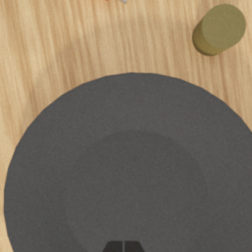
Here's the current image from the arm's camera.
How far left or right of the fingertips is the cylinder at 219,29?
My estimate is 8.1 cm to the right.
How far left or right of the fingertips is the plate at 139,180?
My estimate is 1.7 cm to the right.
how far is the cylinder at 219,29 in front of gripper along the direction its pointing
I'd say 9.9 cm.
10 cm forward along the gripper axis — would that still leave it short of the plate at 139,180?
yes
